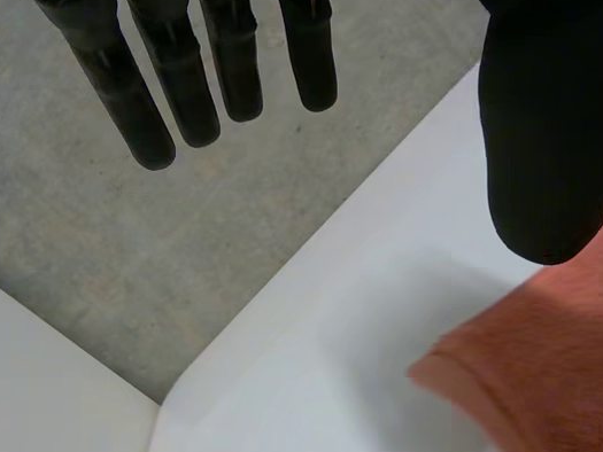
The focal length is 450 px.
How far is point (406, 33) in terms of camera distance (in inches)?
20.60

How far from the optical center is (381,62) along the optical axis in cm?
52.5

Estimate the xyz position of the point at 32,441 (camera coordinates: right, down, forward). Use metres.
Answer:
(-0.223, 0.179, 0.377)

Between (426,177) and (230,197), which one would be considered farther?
(230,197)

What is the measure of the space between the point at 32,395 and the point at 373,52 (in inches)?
19.70

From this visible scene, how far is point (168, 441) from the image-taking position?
43.1 cm

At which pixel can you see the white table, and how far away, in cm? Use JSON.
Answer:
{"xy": [316, 317], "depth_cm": 36.8}

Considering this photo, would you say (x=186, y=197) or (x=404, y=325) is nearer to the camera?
(x=404, y=325)

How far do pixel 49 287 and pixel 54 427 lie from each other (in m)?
0.173

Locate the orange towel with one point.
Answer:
[580,397]

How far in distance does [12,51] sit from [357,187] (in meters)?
0.405

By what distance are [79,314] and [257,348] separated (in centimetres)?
24.5

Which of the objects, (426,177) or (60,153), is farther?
(60,153)

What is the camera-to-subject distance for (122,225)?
518 mm

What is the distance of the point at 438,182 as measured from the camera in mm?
367

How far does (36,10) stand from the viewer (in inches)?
18.25

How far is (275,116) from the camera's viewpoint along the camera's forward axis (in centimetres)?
51.9

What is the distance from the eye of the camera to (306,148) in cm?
53.2

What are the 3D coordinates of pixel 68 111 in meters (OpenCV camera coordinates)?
(-0.253, -0.124, 0.487)
